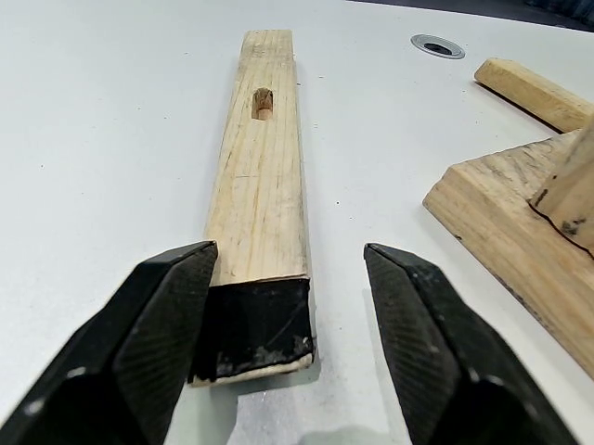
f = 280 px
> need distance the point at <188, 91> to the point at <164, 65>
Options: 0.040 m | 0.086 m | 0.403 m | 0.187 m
0.040 m
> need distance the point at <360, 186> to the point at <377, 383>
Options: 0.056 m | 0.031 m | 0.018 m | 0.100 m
0.100 m
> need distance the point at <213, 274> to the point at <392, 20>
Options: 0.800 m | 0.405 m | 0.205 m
0.405 m
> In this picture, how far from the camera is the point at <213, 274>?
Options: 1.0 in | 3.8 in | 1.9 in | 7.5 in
3.8 in
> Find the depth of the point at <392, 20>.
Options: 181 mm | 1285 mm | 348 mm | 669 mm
348 mm
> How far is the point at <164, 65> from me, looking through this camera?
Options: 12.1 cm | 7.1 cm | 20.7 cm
20.7 cm
